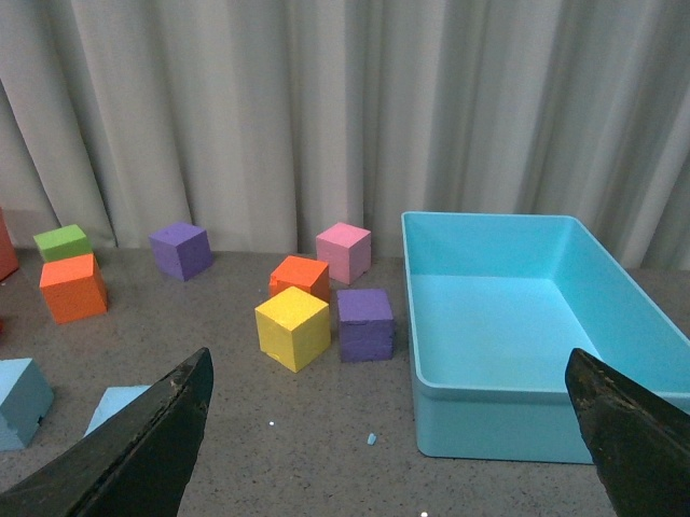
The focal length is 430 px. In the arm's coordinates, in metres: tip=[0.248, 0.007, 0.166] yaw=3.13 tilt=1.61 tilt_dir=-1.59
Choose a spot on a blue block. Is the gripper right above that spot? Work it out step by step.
Blue block: at (25, 390)
Spot straight below the gripper: below the picture
Gap right in the picture ≈ -0.319 m
Gap up in the picture ≈ 0.222 m
Picture right, in the arm's axes = (cos(yaw), sin(yaw)) = (cos(3.13), sin(3.13)) = (-1.000, 0.012)
Picture up, in the arm's axes = (-sin(yaw), cos(yaw)) = (-0.012, -1.000)
Move = gap right · picture right + gap up · picture up = -0.319 · (-1.000, 0.012) + 0.222 · (-0.012, -1.000) = (0.316, -0.226) m
New position = tip + move = (0.248, 0.007) + (0.316, -0.226) = (0.564, -0.219) m
Distance to move = √(0.316² + (-0.226)²) = 0.388 m
Lined up (within 0.02 m)? 0.388 ≥ 0.02, so no
